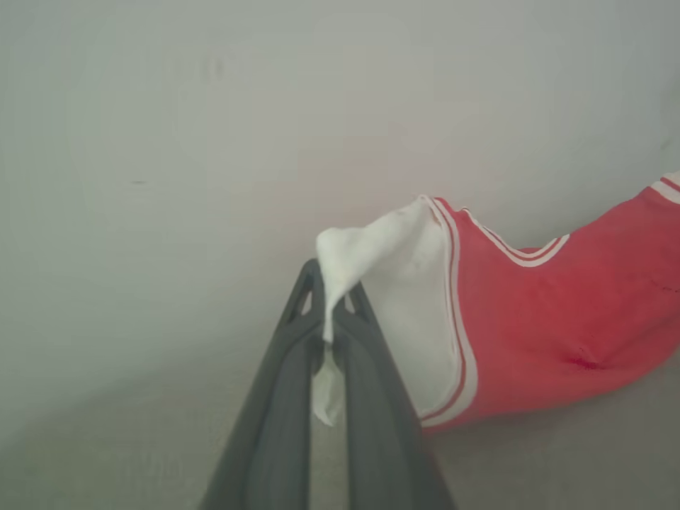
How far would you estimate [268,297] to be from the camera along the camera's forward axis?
489 mm

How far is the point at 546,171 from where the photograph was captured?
508 mm

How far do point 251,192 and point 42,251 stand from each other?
24.5cm

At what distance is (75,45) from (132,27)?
55 millimetres

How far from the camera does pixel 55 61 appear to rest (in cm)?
30.4

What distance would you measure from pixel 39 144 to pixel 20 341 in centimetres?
26.6

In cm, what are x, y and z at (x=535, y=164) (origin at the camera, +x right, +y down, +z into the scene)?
(28.7, -13.3, 49.8)

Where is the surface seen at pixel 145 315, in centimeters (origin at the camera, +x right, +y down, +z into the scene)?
(-25.7, 8.0, 45.5)

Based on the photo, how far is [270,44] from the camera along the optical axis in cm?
34.4

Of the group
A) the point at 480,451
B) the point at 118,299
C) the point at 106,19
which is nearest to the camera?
the point at 480,451

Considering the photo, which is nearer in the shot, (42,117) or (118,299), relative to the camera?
(42,117)

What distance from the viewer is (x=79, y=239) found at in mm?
387

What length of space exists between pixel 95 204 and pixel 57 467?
254mm

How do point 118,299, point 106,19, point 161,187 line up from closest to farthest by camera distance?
point 106,19 < point 161,187 < point 118,299

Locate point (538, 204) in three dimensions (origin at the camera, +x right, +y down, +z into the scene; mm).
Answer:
(312, -80, 535)

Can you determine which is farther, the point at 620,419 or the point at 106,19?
the point at 106,19

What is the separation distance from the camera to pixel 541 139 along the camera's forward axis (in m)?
0.48

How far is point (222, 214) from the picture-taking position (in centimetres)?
41.5

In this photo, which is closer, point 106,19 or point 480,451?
point 480,451

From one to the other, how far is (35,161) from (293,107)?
0.27 meters

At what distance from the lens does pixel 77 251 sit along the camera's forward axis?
39.2 centimetres

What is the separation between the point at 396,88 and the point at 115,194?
0.34m

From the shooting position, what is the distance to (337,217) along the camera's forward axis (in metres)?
0.46
